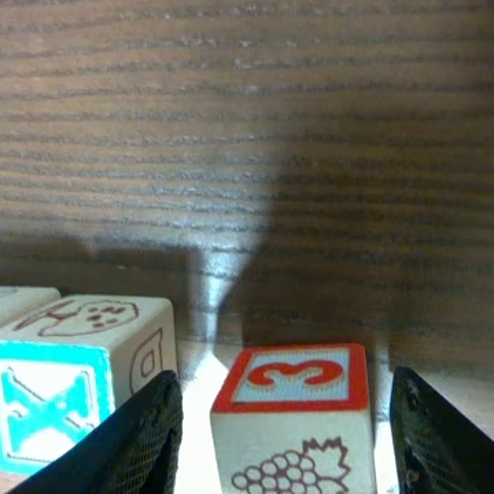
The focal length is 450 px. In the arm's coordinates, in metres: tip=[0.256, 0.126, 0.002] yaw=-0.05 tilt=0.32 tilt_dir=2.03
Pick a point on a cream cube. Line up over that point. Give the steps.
Cream cube: pixel (70, 358)
Where the gripper would land: (277, 408)
Gap right in the picture ≈ -0.038 m
Gap up in the picture ≈ 0.014 m
Picture right, in the arm's axes = (cos(yaw), sin(yaw)) = (cos(-0.05), sin(-0.05)) = (0.999, -0.050)
Picture up, in the arm's axes = (-sin(yaw), cos(yaw)) = (0.050, 0.999)
Move = gap right × picture right + gap up × picture up = -0.038 × (0.999, -0.050) + 0.014 × (0.050, 0.999) = (-0.037, 0.016) m
Target = tip + move = (0.256, 0.126) + (-0.037, 0.016) = (0.219, 0.142) m
Length of the move = √((-0.037)² + 0.016²) = 0.040 m
Already lined up (within 0.02 m)? 0.040 ≥ 0.02, so no
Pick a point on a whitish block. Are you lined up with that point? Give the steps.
Whitish block: pixel (290, 406)
Where the gripper would land: (277, 408)
Gap right in the picture ≈ 0.005 m
Gap up in the picture ≈ 0.007 m
Picture right, in the arm's axes = (cos(yaw), sin(yaw)) = (cos(-0.05), sin(-0.05)) = (0.999, -0.050)
Picture up, in the arm's axes = (-sin(yaw), cos(yaw)) = (0.050, 0.999)
Move = gap right × picture right + gap up × picture up = 0.005 × (0.999, -0.050) + 0.007 × (0.050, 0.999) = (0.005, 0.007) m
Target = tip + move = (0.256, 0.126) + (0.005, 0.007) = (0.261, 0.133) m
Length of the move = √(0.005² + 0.007²) = 0.009 m
Lined up (within 0.02 m)? 0.009 < 0.02, so yes
